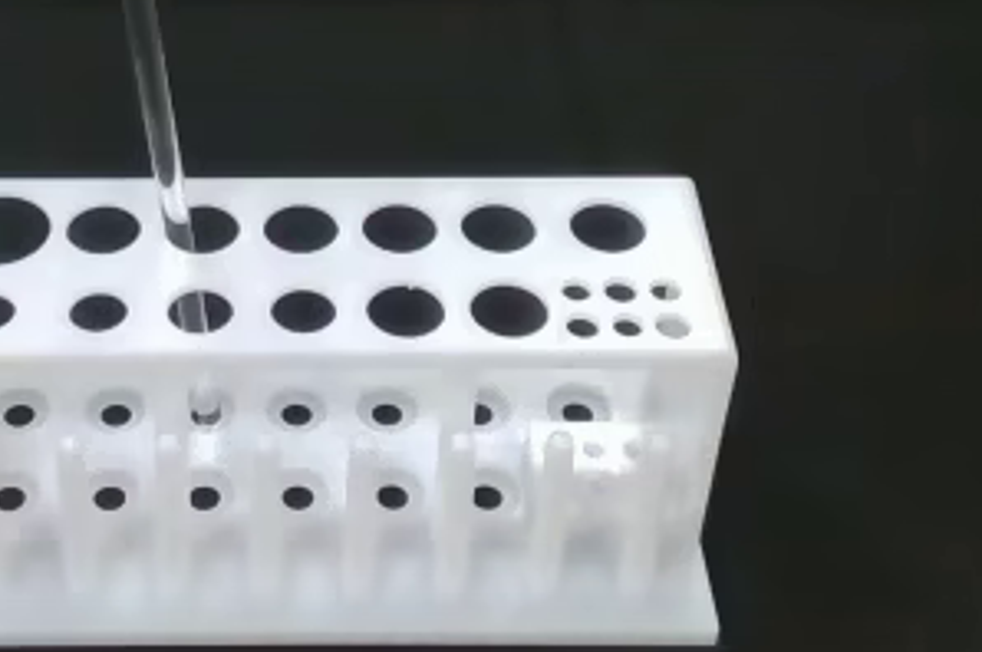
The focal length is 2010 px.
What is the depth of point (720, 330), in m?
0.547
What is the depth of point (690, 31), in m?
0.784
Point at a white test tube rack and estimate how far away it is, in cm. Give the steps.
Position in the image: (311, 433)
Opposite edges: (316, 179), (316, 640)
Apparent size = 640 - 179 = 461 px
Real size ≈ 13.2 cm
Distance = focal length × real size / apparent size = 2010 × 13.2 / 461 = 57.6 cm
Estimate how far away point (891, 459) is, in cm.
62.5
